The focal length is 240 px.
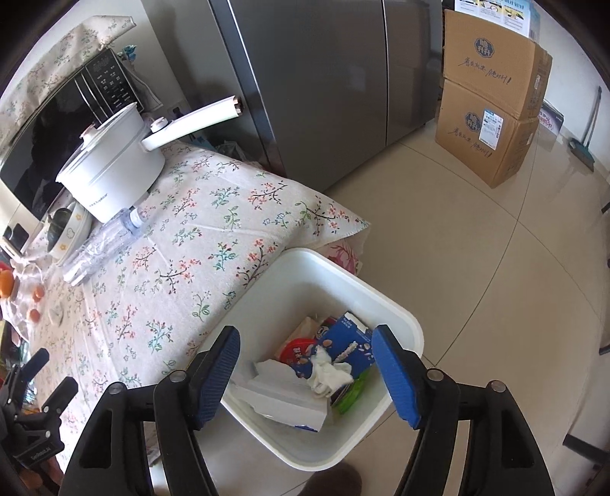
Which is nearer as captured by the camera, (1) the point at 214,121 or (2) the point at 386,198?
(1) the point at 214,121

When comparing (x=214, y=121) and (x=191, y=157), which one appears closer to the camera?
(x=214, y=121)

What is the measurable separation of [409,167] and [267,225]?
0.666 meters

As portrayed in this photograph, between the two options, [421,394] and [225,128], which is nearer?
[421,394]

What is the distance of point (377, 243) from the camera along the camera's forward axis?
59.3 centimetres

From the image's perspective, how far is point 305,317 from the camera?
0.488 meters

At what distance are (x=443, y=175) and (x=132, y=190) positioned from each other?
0.898 meters

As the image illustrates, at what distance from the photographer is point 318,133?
483mm

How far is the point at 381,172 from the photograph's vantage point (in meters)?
0.710

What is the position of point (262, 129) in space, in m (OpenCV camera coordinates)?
(-0.093, -0.293, 0.427)

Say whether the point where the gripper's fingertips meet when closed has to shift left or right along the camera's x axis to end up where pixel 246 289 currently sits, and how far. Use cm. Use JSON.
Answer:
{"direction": "left", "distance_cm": 6.9}

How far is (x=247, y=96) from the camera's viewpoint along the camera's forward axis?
360 mm

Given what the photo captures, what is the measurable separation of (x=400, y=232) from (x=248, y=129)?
472 mm

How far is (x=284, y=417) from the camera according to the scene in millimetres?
240

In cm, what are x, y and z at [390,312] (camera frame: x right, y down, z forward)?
(9.9, 5.2, 25.9)

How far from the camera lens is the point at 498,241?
0.529m

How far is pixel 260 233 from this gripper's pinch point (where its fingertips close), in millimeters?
170

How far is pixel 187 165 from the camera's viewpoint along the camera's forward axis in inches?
15.83

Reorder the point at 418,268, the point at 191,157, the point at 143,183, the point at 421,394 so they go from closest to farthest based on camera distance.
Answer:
the point at 421,394 → the point at 143,183 → the point at 191,157 → the point at 418,268

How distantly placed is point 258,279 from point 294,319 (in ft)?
0.643

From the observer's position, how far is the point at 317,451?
0.219 m

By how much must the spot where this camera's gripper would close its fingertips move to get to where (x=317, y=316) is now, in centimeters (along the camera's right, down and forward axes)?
(2.3, 6.8, 36.9)

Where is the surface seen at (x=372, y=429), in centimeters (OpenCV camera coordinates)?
(13.9, 34.1, 39.7)

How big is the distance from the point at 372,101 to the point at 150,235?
0.629m

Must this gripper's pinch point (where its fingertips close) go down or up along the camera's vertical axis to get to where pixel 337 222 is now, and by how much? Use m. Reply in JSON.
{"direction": "up", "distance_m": 0.098}

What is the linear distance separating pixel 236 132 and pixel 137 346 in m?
0.563

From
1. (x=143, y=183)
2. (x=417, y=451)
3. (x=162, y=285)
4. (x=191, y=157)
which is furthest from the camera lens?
(x=191, y=157)
